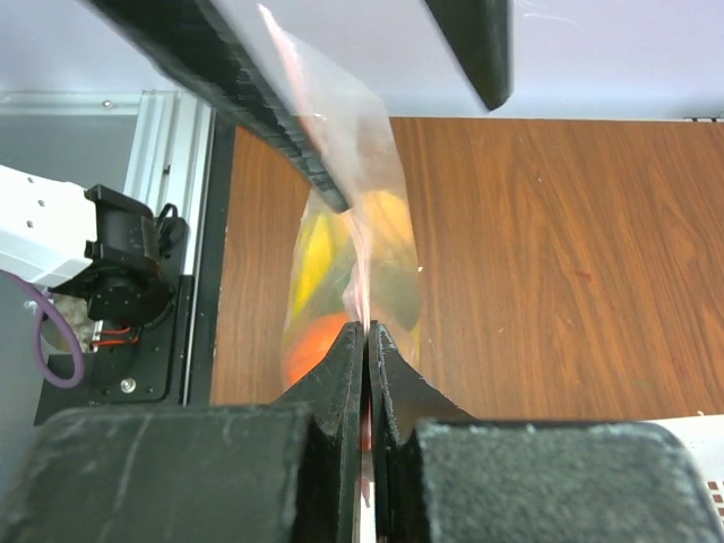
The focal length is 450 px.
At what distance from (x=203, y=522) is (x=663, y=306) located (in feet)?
1.897

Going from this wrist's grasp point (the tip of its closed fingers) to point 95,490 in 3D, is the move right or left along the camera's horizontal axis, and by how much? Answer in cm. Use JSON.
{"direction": "left", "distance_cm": 1.7}

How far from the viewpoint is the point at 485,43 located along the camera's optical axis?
132mm

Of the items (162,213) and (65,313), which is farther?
(162,213)

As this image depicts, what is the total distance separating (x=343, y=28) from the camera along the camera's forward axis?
0.508m

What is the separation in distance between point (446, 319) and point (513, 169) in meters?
0.225

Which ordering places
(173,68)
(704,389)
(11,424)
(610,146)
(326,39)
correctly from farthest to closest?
1. (610,146)
2. (326,39)
3. (704,389)
4. (11,424)
5. (173,68)

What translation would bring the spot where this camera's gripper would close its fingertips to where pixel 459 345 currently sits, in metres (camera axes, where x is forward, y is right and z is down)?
(0.315, 0.094, 0.052)

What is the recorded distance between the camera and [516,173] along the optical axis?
56.0 centimetres

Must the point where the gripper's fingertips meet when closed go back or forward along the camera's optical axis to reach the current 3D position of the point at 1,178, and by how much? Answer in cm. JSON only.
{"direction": "forward", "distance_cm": 12.8}

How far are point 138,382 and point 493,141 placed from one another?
0.498 meters

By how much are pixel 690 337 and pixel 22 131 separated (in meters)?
0.816

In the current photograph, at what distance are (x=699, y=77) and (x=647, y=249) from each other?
0.913ft

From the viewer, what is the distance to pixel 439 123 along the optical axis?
58.5 cm

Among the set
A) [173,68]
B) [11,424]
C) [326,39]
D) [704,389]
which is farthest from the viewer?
[326,39]

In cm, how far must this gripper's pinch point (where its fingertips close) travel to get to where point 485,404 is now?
33.1

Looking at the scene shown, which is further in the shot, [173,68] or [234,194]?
[234,194]

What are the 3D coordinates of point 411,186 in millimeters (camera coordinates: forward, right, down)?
(542, 49, -113)

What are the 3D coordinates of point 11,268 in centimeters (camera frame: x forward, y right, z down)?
(29.8, -24.4, -0.7)

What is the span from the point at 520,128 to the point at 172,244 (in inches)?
18.13

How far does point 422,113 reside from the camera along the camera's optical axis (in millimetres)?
598

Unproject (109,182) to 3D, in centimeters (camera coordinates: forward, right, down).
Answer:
(51.7, -30.7, -11.3)

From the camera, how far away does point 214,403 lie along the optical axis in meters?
0.427

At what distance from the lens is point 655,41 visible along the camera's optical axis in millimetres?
543

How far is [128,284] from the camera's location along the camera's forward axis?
35.3 centimetres

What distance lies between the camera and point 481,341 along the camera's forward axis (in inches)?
18.41

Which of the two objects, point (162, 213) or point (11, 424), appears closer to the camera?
point (11, 424)
